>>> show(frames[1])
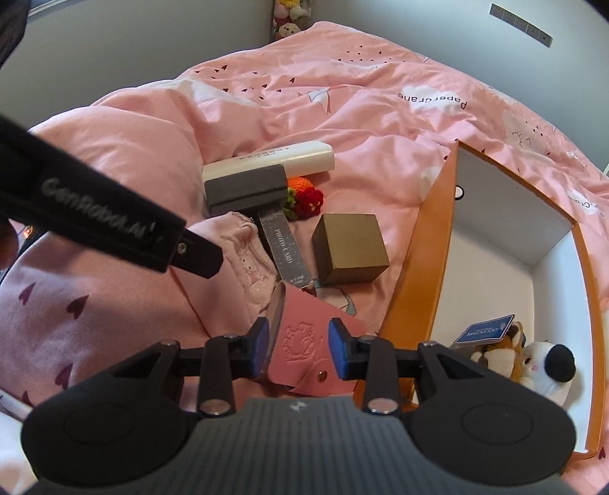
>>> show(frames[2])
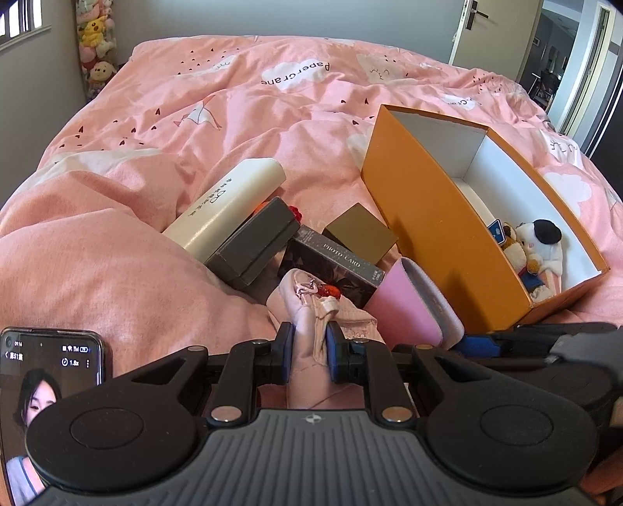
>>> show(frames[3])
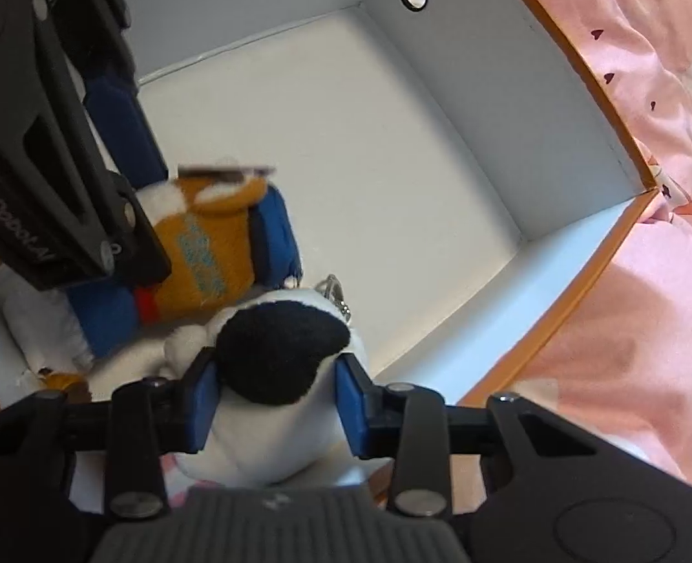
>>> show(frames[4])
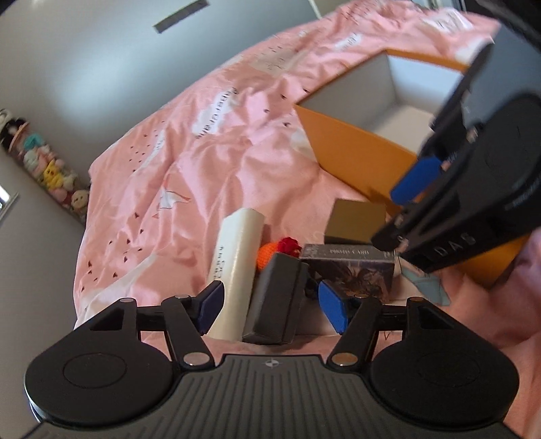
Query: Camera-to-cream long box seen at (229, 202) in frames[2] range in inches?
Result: around 11.1 in
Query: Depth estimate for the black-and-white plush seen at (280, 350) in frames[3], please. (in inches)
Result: around 5.3 in
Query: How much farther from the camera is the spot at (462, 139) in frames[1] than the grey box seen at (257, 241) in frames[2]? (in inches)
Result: 9.6 in
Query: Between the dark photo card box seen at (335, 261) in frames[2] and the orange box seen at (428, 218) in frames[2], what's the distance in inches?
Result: around 4.3 in
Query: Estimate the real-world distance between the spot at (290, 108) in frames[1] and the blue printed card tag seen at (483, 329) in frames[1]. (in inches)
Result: around 17.7 in
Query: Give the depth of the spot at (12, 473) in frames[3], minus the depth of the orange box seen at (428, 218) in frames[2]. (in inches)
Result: -8.5 in
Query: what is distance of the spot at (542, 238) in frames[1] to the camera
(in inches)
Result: around 11.5 in
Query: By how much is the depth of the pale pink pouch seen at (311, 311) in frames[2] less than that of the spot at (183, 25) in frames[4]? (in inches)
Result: 46.3 in
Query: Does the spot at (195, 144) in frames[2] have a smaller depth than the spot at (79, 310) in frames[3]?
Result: no
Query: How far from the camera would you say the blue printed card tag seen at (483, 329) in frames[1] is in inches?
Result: around 8.9 in
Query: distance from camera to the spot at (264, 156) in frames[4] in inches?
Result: around 15.5 in
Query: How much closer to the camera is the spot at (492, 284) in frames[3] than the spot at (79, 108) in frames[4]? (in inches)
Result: 40.0 in
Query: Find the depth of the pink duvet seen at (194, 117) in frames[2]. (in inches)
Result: around 16.6 in
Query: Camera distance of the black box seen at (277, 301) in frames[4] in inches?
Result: around 7.8 in
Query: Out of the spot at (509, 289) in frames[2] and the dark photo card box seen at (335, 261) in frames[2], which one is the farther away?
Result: the dark photo card box seen at (335, 261) in frames[2]
